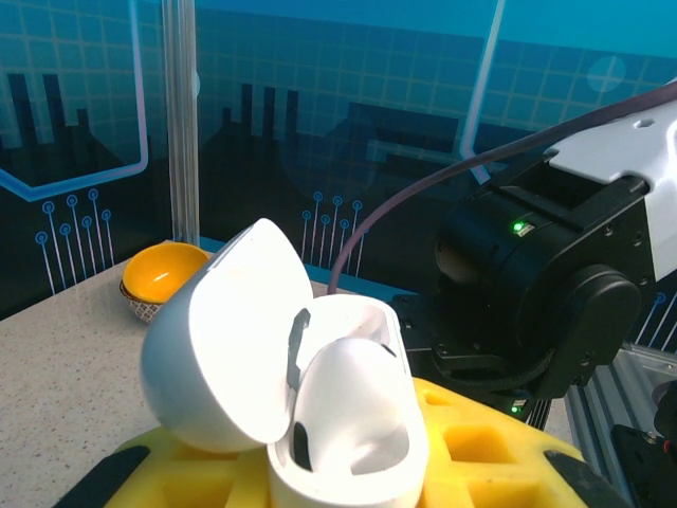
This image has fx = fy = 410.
**How far into the scene is the white charging case at x=354, y=423, counting from the camera? Answer in centimeters. No need to be exact. Digits only.**
6

**Let me know the depth of the spot at pixel x=533, y=94. Answer in centimeters. No need to be exact. Digits only.**
57

**what is distance of the spot at pixel x=619, y=119 to the camera
Answer in centimeters. No need to be exact. Digits only.**
19

**What distance is the spot at pixel x=17, y=218 from the camera at? Answer in centimeters. No need to be exact. Digits only.**
53

**Give an estimate of the distance between the spot at pixel x=17, y=218 and the white charging case at x=354, y=423. Answer in centimeters. No need to be exact. Digits only.**
63

**depth of the spot at pixel x=56, y=248
Answer in centimeters. No need to be exact. Digits only.**
59

**what's the real distance the spot at pixel x=235, y=209 to the spot at pixel x=619, y=119
Answer in centimeters. No need to be exact. Digits only.**
70

**checking depth order, the spot at pixel x=264, y=274 or the spot at pixel x=129, y=91 nearer the camera?**
spot at pixel x=264, y=274

